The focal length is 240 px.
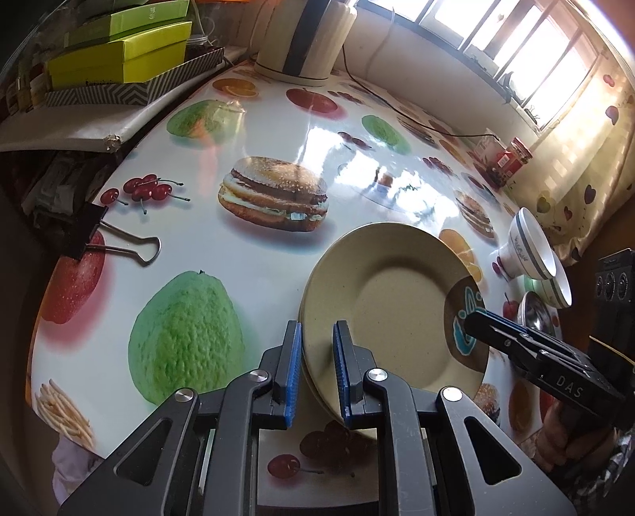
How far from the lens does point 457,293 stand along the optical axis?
0.161 m

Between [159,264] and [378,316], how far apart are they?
147 millimetres

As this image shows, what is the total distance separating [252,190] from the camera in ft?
0.637

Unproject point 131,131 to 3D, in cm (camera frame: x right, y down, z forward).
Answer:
(-21.9, -16.0, 19.5)

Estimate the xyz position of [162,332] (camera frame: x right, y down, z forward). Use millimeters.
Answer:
(-93, 40, 123)

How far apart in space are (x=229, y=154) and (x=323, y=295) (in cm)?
16.8

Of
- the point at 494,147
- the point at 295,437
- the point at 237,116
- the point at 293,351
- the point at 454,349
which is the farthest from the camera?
the point at 494,147

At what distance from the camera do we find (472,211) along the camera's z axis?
1.055 ft

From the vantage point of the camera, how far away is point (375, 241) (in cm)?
14.8

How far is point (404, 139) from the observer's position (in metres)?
0.352

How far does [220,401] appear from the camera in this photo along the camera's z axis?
0.067m

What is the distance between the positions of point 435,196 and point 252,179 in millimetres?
236

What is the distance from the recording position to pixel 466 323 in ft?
0.488

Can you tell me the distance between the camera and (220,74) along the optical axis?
0.942ft

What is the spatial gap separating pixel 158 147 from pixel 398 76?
61.1 centimetres

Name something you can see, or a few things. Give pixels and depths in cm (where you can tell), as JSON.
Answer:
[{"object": "binder clip", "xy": [91, 233]}, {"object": "beige plate", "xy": [380, 301], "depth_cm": 14.7}, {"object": "blue-grey band", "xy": [528, 247]}]

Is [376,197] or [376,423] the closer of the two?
[376,423]

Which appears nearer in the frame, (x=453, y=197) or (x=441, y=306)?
(x=441, y=306)
